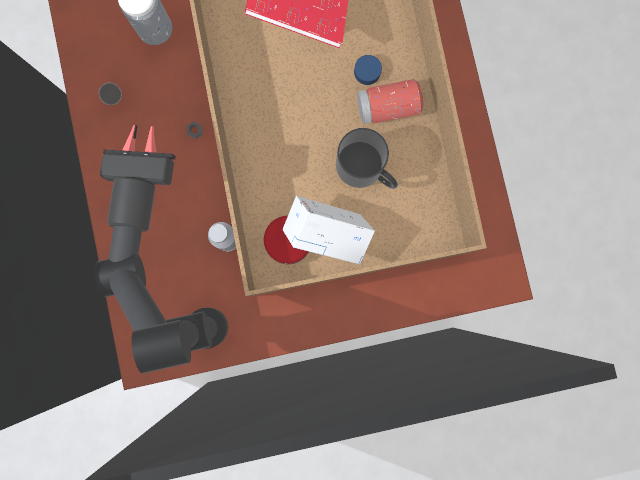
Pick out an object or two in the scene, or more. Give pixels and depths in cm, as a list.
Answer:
- bottle (222, 236): 110.9 cm
- cylinder (367, 69): 122.9 cm

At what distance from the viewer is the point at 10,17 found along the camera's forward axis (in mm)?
2168

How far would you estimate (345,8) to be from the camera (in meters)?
1.19

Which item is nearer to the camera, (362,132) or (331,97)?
(362,132)

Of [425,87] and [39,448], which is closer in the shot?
[425,87]

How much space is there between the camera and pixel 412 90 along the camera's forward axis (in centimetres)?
118.6

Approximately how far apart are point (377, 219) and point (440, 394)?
0.35m

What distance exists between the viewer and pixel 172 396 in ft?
6.80

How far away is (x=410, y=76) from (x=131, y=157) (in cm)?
53.7

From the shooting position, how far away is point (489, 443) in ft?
6.78

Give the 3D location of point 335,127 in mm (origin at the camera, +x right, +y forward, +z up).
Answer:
(28, 1244, 206)

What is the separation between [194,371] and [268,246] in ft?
0.85

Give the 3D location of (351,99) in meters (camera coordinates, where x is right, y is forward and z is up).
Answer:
(0.058, 1.248, 0.258)

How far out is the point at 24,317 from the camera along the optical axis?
125.3 cm

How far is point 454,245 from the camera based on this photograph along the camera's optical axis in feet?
4.03

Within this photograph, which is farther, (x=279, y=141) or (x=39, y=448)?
(x=39, y=448)

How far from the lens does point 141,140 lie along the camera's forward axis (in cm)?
124.3

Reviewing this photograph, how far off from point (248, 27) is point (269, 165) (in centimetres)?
26.1
